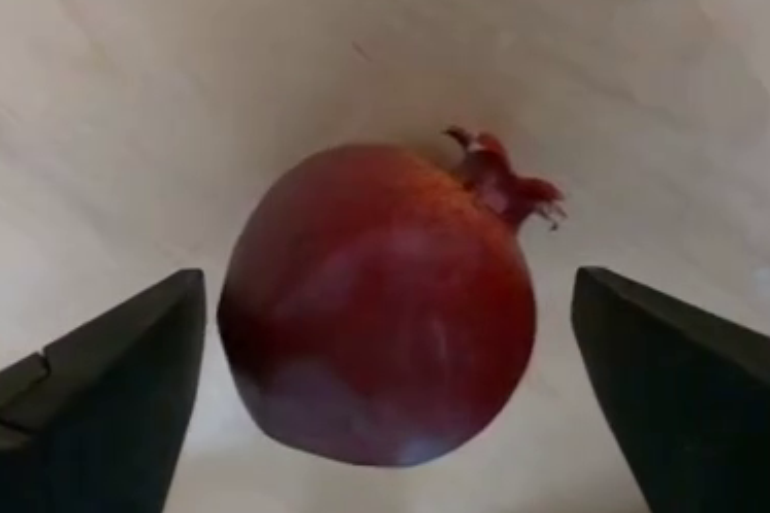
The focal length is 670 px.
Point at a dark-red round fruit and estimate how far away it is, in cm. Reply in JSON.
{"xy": [377, 312], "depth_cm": 8.2}
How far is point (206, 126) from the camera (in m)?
0.12
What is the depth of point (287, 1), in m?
0.10
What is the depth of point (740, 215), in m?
0.11
